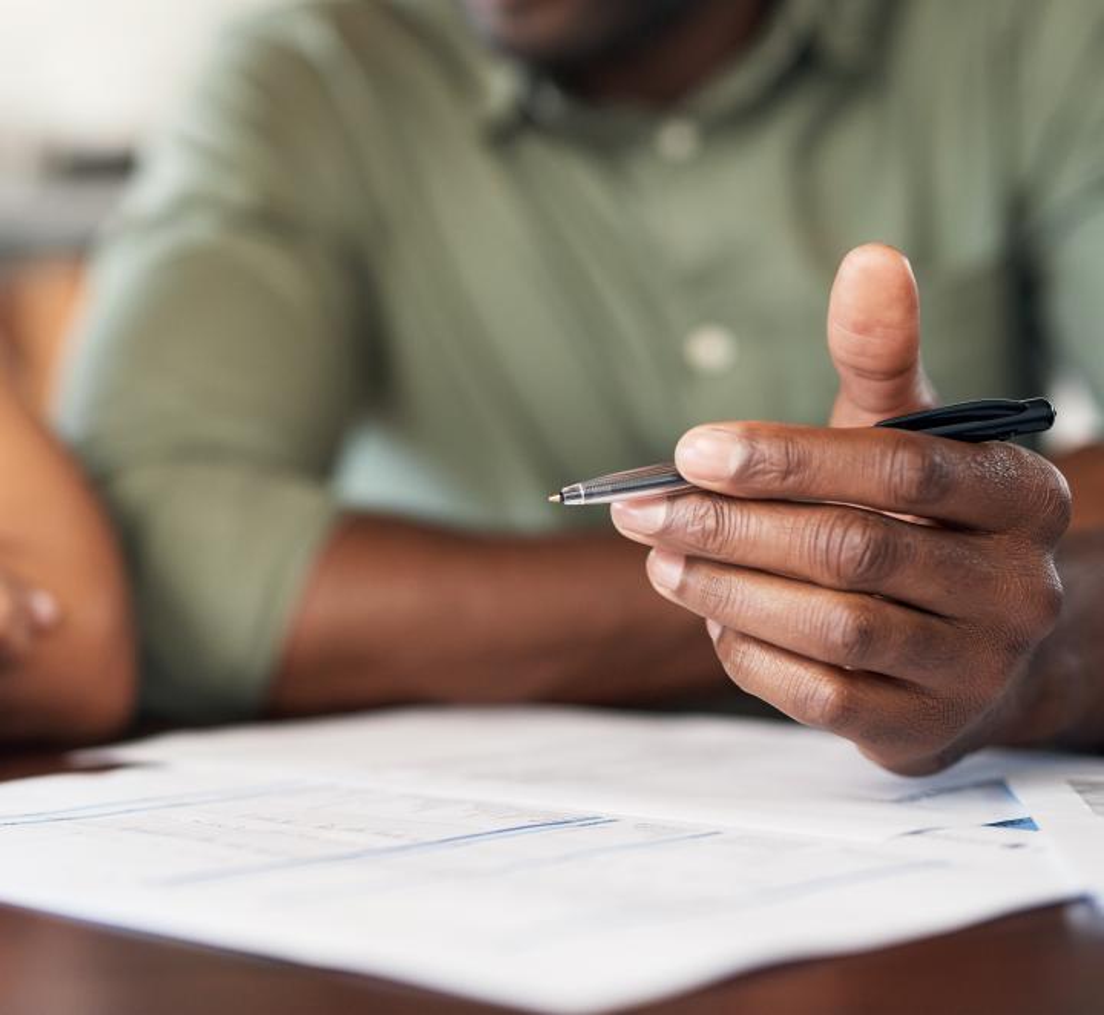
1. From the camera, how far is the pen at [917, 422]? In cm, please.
Approximately 61.2 centimetres
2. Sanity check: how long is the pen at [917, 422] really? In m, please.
Approximately 0.138 metres
